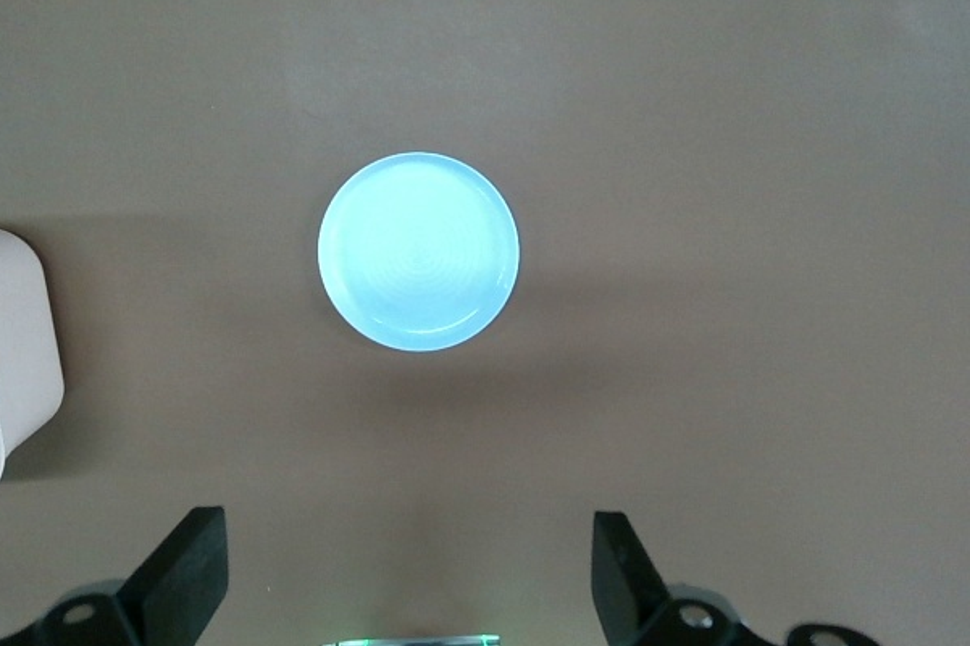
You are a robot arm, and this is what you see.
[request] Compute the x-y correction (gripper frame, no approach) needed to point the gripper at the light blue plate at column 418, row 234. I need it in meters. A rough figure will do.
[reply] 0.02 meters to the left and 0.07 meters up
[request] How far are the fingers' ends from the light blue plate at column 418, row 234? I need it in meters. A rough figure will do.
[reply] 0.44 meters
